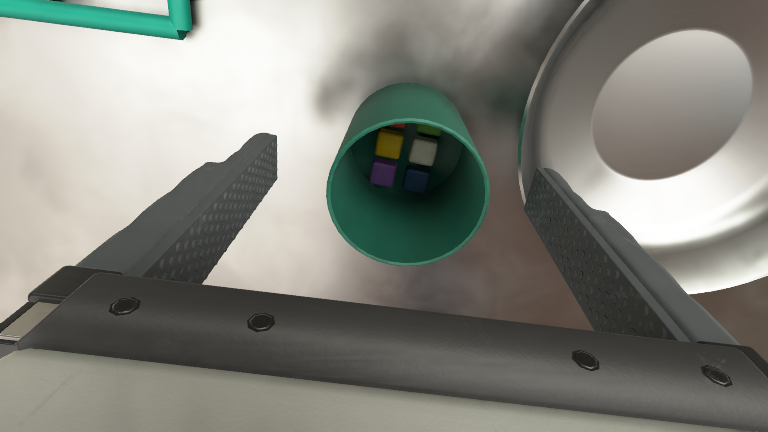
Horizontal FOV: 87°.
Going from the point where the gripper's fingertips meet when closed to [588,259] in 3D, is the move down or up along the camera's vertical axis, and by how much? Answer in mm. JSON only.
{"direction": "down", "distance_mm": 37}

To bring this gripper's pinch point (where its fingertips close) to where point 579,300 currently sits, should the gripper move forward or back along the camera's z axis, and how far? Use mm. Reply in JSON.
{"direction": "back", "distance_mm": 62}

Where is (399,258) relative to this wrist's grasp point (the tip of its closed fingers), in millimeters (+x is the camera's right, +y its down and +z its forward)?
(-2, 44, 3)

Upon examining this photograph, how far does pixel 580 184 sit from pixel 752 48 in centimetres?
11.1

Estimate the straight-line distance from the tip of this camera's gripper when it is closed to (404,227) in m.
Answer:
0.043

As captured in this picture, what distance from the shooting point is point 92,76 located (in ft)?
0.831

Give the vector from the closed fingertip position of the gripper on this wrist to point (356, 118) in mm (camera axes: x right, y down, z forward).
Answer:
(-25, -30, 10)

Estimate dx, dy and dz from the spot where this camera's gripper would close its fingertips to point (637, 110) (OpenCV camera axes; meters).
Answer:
(0.141, -0.041, 0.035)

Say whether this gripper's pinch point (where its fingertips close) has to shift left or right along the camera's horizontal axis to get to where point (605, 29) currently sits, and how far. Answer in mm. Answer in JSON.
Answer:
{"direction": "right", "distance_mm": 107}

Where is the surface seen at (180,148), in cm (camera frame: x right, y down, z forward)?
(-13.7, -4.5, 27.3)

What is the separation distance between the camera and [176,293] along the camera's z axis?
0.250 ft

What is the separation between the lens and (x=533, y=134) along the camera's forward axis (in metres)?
0.233

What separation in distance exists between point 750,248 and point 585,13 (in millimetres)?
178

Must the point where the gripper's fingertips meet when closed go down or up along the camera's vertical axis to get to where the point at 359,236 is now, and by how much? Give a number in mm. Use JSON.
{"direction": "down", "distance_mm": 33}

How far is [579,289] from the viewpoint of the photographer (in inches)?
5.78

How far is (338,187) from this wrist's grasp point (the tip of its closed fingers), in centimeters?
3.5

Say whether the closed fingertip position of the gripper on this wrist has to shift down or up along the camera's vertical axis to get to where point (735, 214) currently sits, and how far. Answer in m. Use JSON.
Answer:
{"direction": "down", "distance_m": 0.021}

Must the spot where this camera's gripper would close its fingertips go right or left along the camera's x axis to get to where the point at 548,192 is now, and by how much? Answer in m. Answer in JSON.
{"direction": "right", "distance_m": 0.064}

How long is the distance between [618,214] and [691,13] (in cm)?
11.8

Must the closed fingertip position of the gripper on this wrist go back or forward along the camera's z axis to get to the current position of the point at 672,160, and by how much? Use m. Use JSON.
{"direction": "forward", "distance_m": 0.049}
